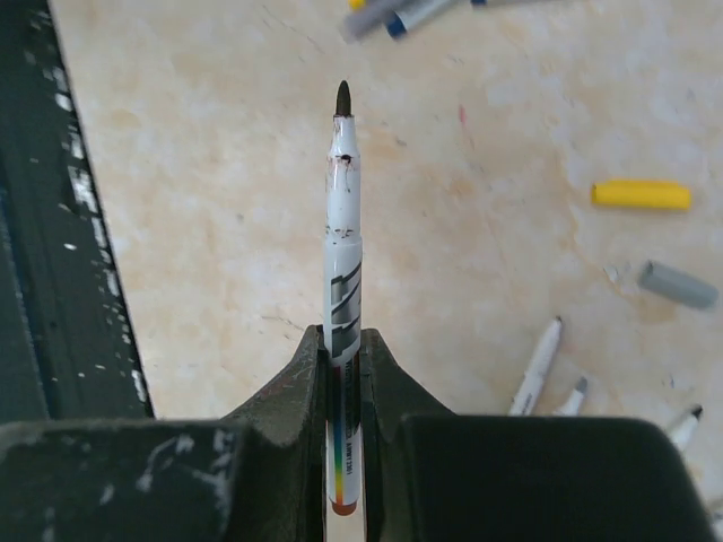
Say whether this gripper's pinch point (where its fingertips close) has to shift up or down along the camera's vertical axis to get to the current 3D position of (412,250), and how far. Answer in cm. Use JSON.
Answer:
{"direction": "up", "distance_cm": 3.3}

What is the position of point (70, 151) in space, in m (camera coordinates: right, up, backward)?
(-0.186, 0.079, -0.281)

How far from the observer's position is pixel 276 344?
0.816 ft

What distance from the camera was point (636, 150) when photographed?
22.0 cm

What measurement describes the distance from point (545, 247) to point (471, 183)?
0.165ft

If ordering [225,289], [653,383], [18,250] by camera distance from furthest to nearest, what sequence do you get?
[18,250], [225,289], [653,383]

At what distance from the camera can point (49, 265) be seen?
27.6 cm

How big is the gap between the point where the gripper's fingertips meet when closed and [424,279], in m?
0.096

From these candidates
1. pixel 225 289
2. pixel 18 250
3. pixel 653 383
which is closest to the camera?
pixel 653 383

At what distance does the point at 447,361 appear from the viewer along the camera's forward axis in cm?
23.1

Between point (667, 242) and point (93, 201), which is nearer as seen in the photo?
point (667, 242)

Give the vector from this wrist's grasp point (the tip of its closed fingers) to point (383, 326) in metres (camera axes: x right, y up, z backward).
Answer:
(0.016, -0.008, -0.089)

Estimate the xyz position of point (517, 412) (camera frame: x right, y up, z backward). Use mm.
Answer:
(76, -67, -215)

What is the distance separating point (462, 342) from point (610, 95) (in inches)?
5.81

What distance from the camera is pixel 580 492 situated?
0.102 feet

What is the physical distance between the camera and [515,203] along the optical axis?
9.03 inches

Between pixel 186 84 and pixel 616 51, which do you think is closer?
pixel 616 51

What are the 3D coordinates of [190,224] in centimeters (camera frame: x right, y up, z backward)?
(-10.2, 3.0, -26.3)

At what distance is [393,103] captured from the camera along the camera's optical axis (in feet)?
0.803

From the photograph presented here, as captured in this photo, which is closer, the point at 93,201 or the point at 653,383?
the point at 653,383

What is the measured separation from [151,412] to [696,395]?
0.289 m

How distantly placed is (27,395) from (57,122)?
0.174 meters

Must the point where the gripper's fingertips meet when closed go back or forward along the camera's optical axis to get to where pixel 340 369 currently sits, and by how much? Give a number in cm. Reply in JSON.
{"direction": "back", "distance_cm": 4.0}

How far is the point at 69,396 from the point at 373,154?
0.765ft

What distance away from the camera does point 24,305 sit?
275 millimetres

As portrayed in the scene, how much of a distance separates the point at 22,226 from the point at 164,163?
0.104 m

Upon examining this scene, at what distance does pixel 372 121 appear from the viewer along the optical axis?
0.246 meters
